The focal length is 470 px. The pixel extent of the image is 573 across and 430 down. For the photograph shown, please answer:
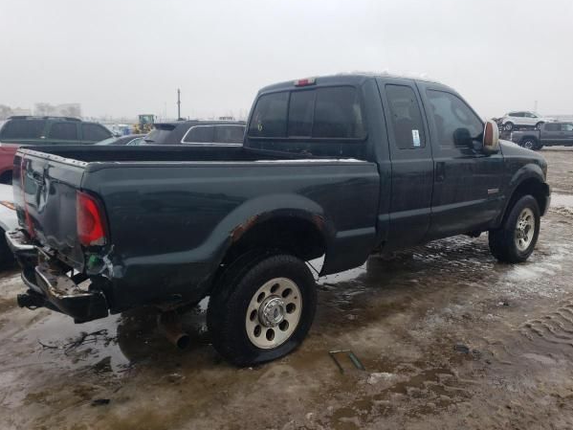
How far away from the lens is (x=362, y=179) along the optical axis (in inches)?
139

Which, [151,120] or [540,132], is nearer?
[540,132]

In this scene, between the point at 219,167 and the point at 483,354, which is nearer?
the point at 219,167

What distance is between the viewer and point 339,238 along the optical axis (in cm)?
348

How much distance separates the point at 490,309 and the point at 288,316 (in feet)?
6.81

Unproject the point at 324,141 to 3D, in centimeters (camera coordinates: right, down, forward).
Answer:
(33, -64, 407)

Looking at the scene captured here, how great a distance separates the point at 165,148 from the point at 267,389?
2645 mm

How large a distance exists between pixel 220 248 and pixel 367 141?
1599 mm

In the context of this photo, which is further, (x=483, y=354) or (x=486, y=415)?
(x=483, y=354)

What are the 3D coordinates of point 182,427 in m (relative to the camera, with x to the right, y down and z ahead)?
(-0.57, 1.17, 2.57)

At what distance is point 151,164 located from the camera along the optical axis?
2.55 meters

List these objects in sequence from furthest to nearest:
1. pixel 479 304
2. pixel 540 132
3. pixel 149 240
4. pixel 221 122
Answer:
pixel 540 132 → pixel 221 122 → pixel 479 304 → pixel 149 240

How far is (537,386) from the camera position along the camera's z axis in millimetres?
3006

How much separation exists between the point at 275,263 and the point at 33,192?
172 cm

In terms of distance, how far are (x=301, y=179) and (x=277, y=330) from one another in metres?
1.08

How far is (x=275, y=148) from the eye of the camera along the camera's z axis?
4622mm

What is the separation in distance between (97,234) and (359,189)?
6.19 feet

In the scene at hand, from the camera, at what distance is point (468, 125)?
4.73 m

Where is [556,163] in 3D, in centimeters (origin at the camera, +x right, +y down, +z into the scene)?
(1134, -217, 1960)

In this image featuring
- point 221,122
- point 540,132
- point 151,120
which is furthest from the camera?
point 151,120

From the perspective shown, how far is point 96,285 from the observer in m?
2.58

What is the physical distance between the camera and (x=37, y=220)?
3.12 meters

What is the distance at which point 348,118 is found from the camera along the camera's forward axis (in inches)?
153
